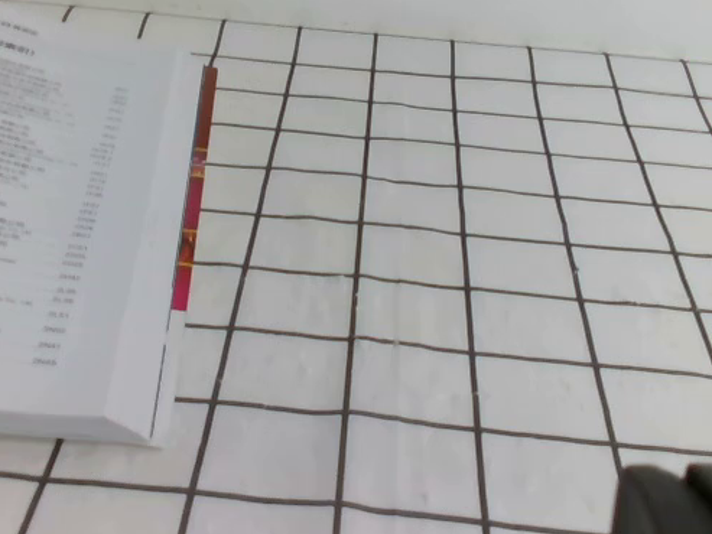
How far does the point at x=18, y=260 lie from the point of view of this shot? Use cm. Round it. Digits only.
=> 34
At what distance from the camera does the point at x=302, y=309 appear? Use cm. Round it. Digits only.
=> 35
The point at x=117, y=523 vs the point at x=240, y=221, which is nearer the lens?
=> point at x=117, y=523
